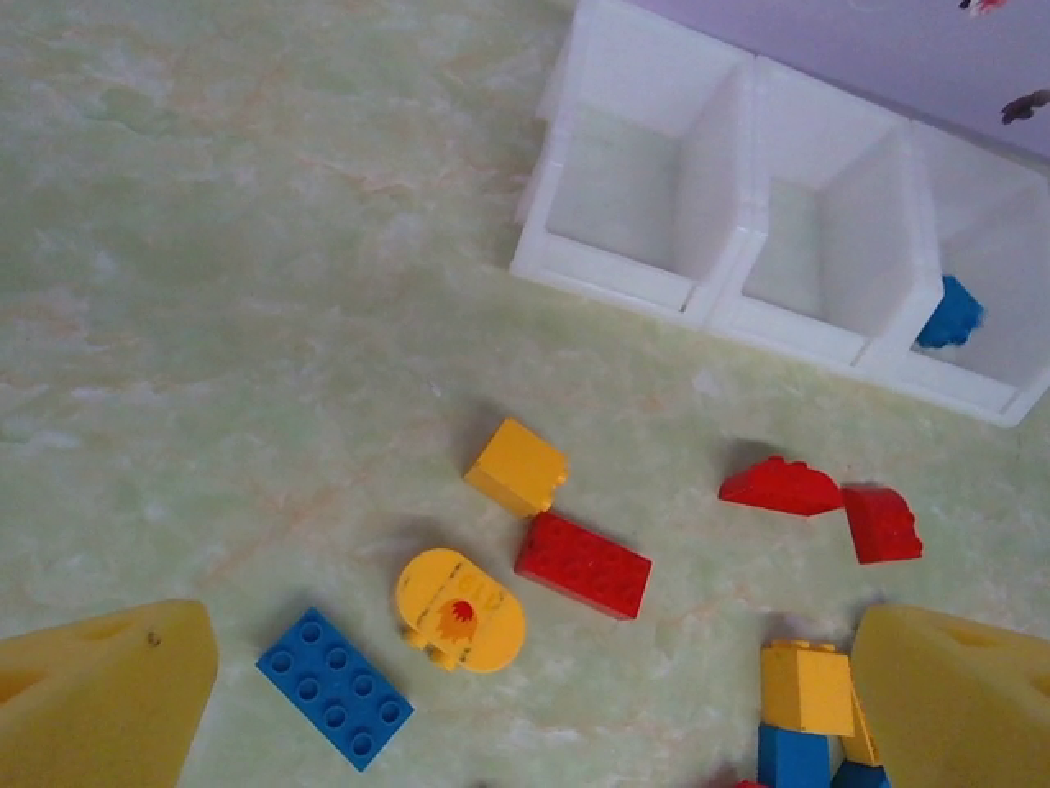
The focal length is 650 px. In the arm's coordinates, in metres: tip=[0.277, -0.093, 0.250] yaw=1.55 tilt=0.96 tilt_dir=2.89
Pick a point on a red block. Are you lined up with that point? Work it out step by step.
Red block: at (563, 557)
Where the gripper would land, going straight down: (378, 645)
Gap right in the image ≈ 0.085 m
Gap up in the image ≈ 0.044 m
Image right, in the arm's axes = (cos(yaw), sin(yaw)) = (cos(1.55), sin(1.55)) = (0.021, 1.000)
Image up, in the arm's axes = (-sin(yaw), cos(yaw)) = (-1.000, 0.021)
Move = gap right × image right + gap up × image up = 0.085 × (0.021, 1.000) + 0.044 × (-1.000, 0.021) = (-0.042, 0.086) m
New position = tip + move = (0.277, -0.093) + (-0.042, 0.086) = (0.235, -0.007) m
Distance to move = √((-0.042)² + 0.086²) = 0.096 m
Lined up (within 0.02 m)? 0.096 ≥ 0.02, so no
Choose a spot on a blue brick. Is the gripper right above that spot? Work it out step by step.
Blue brick: at (322, 673)
Where the gripper would land, going straight down: (378, 645)
Gap right in the image ≈ -0.025 m
Gap up in the image ≈ -0.013 m
Image right, in the arm's axes = (cos(yaw), sin(yaw)) = (cos(1.55), sin(1.55)) = (0.021, 1.000)
Image up, in the arm's axes = (-sin(yaw), cos(yaw)) = (-1.000, 0.021)
Move = gap right × image right + gap up × image up = -0.025 × (0.021, 1.000) + (-0.013) × (-1.000, 0.021) = (0.012, -0.025) m
New position = tip + move = (0.277, -0.093) + (0.012, -0.025) = (0.289, -0.118) m
Distance to move = √(0.012² + (-0.025)²) = 0.028 m
Lined up (within 0.02 m)? 0.028 ≥ 0.02, so no
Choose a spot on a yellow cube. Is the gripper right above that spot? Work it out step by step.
Yellow cube: at (808, 688)
Where the gripper would land, going straight down: (378, 645)
Gap right in the image ≈ 0.212 m
Gap up in the image ≈ -0.016 m
Image right, in the arm's axes = (cos(yaw), sin(yaw)) = (cos(1.55), sin(1.55)) = (0.021, 1.000)
Image up, in the arm's axes = (-sin(yaw), cos(yaw)) = (-1.000, 0.021)
Move = gap right × image right + gap up × image up = 0.212 × (0.021, 1.000) + (-0.016) × (-1.000, 0.021) = (0.020, 0.212) m
New position = tip + move = (0.277, -0.093) + (0.020, 0.212) = (0.297, 0.119) m
Distance to move = √(0.020² + 0.212²) = 0.213 m
Lined up (within 0.02 m)? 0.213 ≥ 0.02, so no
